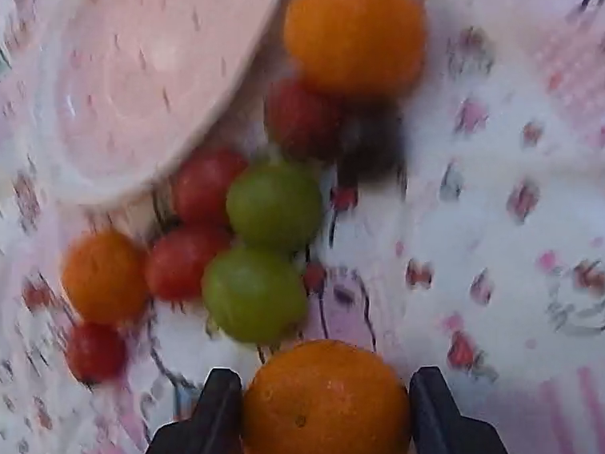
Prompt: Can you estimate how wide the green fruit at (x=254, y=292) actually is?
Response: Just about 3.1 centimetres.

